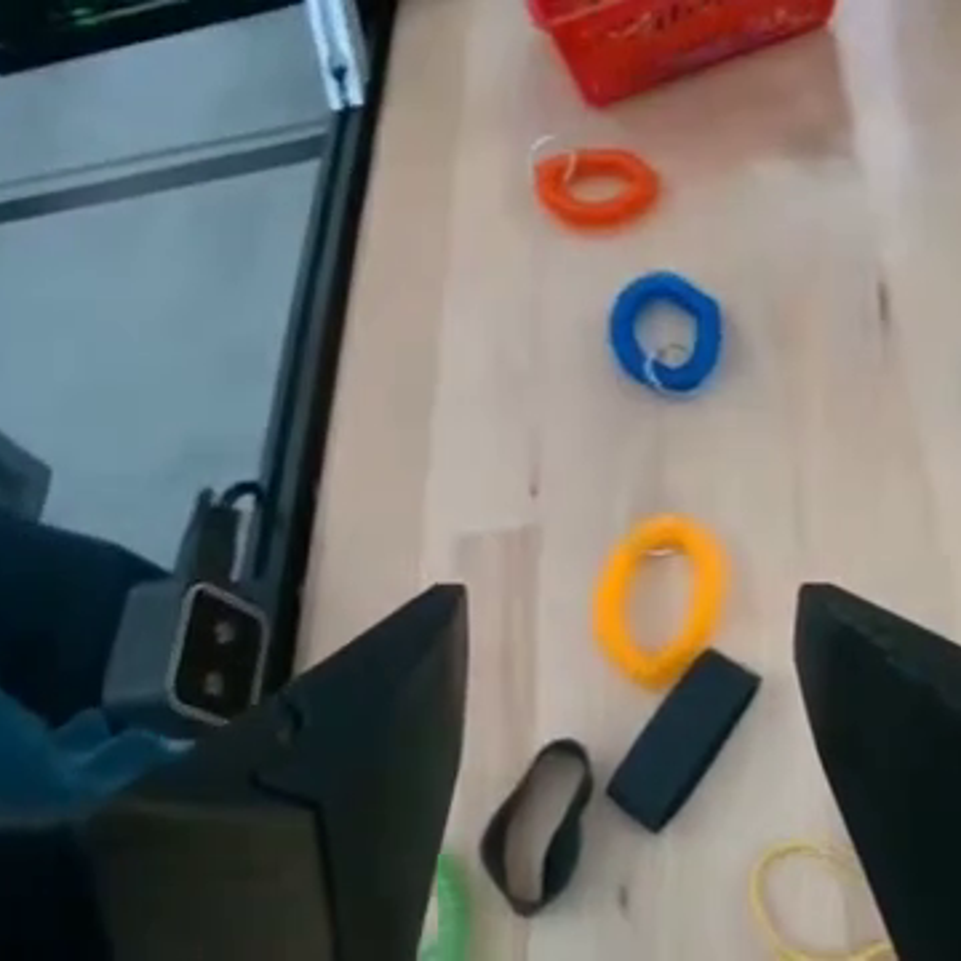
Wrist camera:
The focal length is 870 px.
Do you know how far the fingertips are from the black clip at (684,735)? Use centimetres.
~17.3 cm
